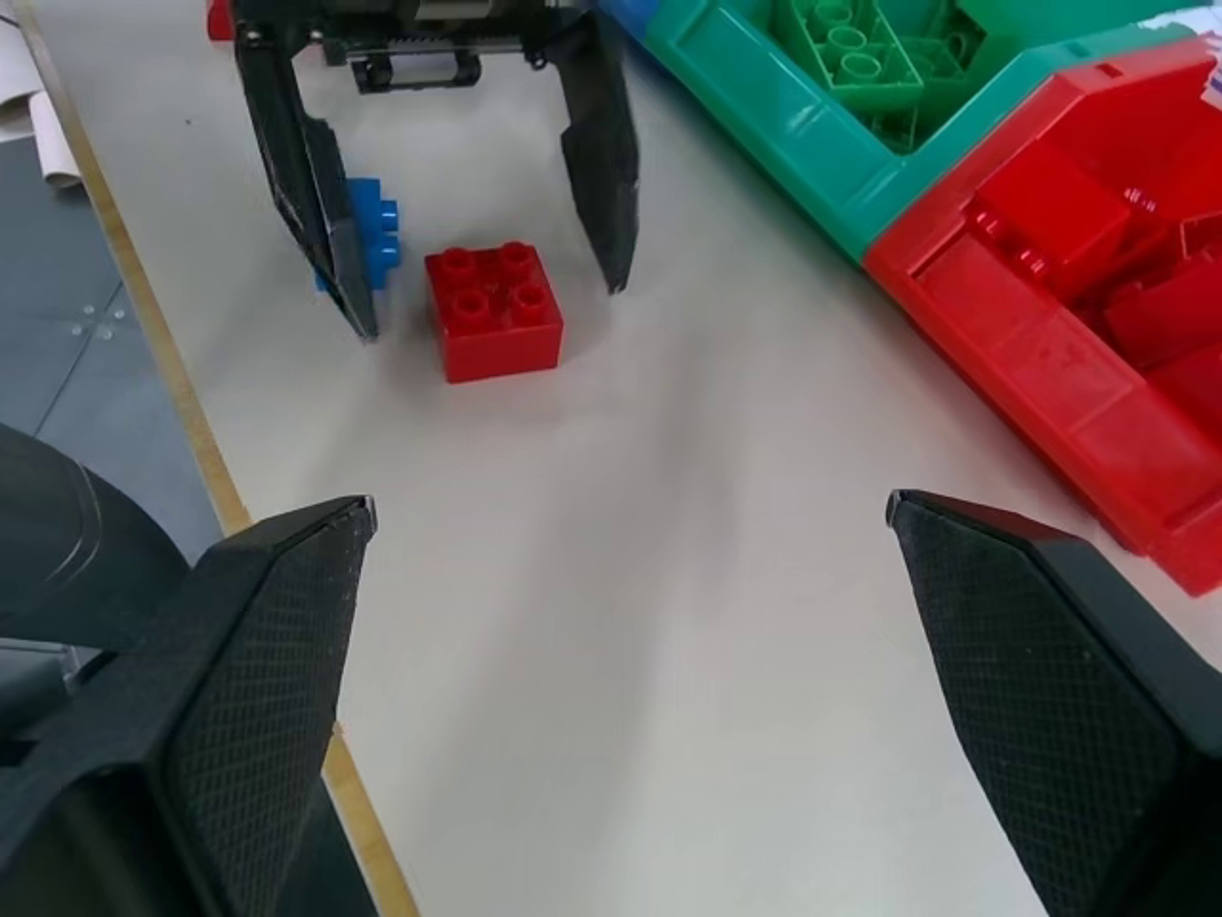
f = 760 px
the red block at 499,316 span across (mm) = 31
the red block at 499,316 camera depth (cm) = 19.7
